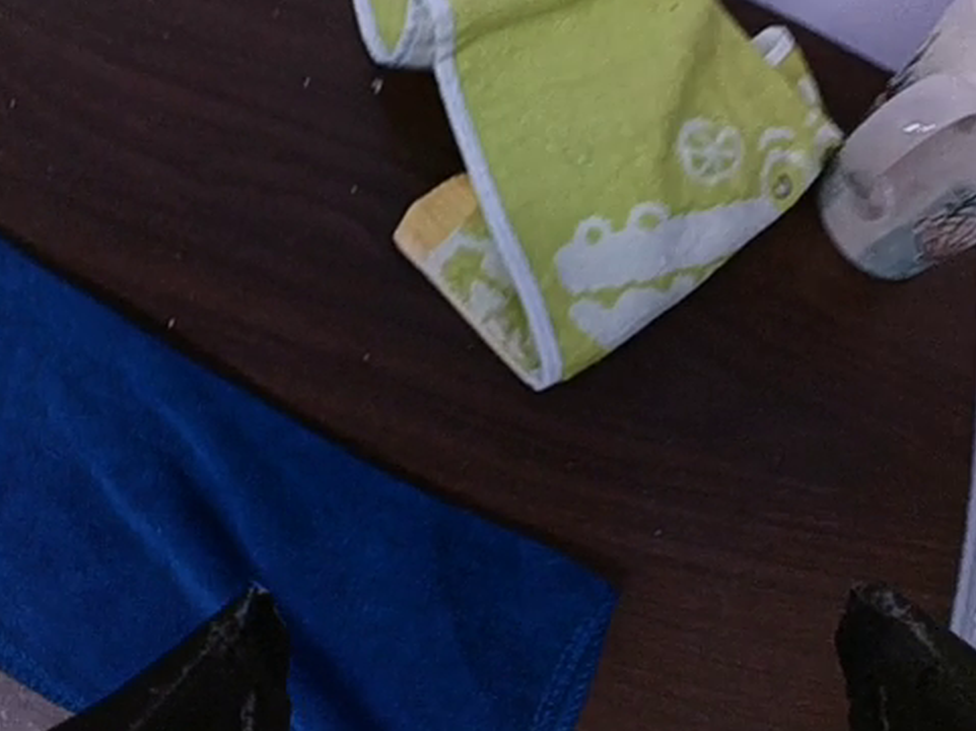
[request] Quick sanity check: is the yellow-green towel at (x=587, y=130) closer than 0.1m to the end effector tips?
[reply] no
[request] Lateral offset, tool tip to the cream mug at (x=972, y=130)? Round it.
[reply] 0.15m to the right
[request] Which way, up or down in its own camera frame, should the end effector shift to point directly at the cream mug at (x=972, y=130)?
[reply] up
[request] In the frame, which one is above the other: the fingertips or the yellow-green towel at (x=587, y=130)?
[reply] the yellow-green towel at (x=587, y=130)
